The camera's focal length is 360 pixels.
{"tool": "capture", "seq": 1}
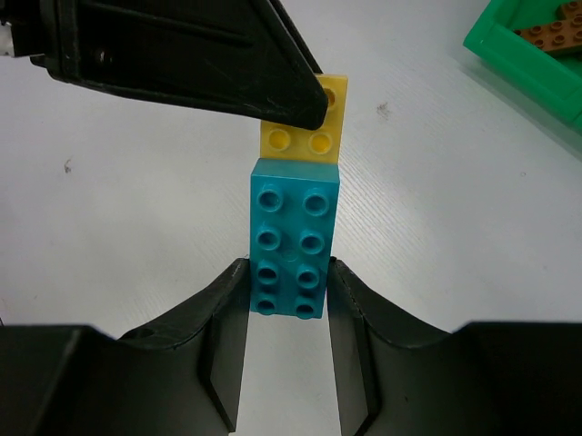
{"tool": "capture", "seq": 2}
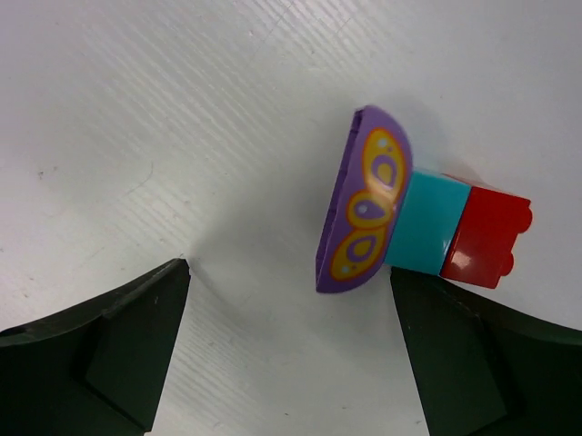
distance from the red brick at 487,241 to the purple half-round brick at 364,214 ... 4.1 cm.
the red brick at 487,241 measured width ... 2.0 cm.
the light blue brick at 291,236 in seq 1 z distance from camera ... 13.4 cm.
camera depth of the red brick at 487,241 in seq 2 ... 11.4 cm.
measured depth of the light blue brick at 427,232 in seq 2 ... 11.4 cm.
